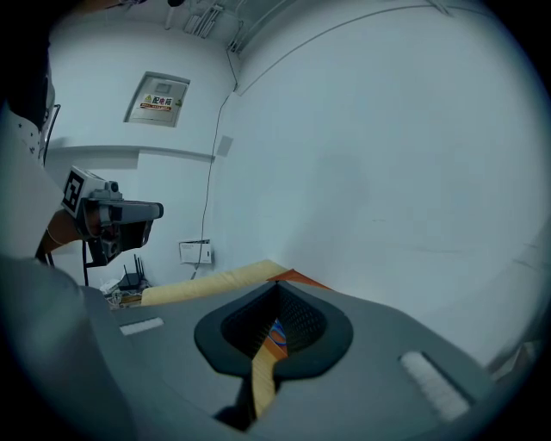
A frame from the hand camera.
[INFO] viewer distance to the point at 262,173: 74.6 centimeters
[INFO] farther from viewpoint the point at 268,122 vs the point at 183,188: The point at 183,188
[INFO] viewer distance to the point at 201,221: 115.2 centimeters
